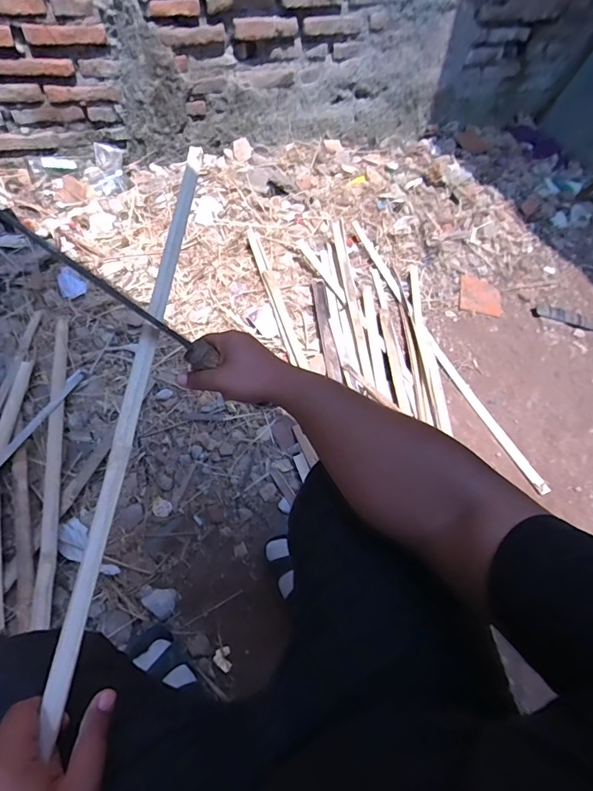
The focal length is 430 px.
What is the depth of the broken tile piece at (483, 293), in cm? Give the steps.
Edges: (458, 296), (501, 296)
True size ≈ 13.2 cm
Size in pixels = 501 − 458 = 43 px
Depth = focal length × true size ÷ size in pixels = 430 × 13.2 ÷ 43 = 132.0 cm
